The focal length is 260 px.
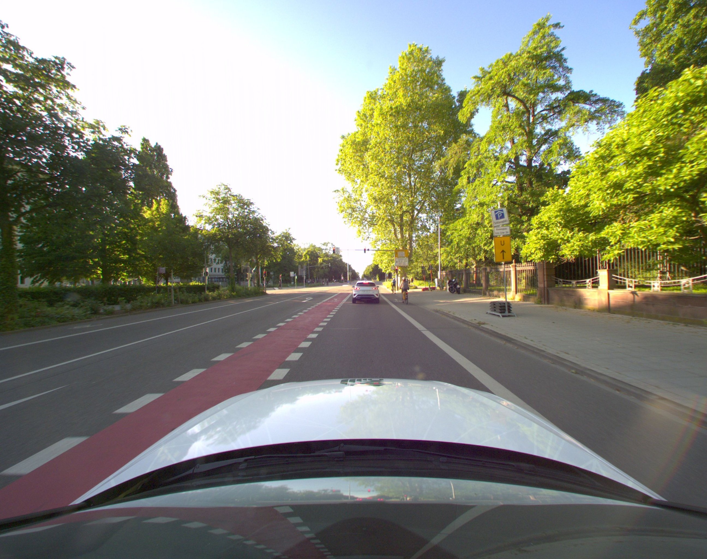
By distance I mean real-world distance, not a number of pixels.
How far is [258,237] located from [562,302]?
83.4ft

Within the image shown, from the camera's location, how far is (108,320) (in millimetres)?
12165

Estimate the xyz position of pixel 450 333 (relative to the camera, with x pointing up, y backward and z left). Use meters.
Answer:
(-1.54, -7.48, -2.59)

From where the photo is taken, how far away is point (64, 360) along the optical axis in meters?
5.34

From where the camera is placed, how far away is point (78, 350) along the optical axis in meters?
6.30

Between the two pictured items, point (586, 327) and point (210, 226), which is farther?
point (210, 226)

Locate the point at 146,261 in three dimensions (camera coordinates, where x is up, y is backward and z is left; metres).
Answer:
(1.51, -24.27, 19.41)

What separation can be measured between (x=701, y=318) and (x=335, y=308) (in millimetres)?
12416

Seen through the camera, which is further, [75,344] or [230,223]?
[230,223]

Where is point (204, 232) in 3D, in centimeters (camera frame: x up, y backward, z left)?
(412, -2439, 1417)

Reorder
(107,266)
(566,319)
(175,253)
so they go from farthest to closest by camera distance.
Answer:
(107,266) → (175,253) → (566,319)

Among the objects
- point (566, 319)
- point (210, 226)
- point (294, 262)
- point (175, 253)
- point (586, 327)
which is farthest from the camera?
point (294, 262)

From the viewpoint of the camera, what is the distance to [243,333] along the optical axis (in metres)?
7.96

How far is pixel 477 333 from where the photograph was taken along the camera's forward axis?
7321 mm

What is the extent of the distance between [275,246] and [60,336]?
26539 mm

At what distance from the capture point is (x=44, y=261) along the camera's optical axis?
19441 millimetres

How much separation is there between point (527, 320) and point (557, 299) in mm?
4511

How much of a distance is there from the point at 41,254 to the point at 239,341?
24445 millimetres

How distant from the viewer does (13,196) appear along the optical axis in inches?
366

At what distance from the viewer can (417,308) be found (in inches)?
563

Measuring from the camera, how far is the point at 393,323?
9207mm

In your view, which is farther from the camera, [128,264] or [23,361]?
[128,264]

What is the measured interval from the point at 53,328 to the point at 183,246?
960 centimetres
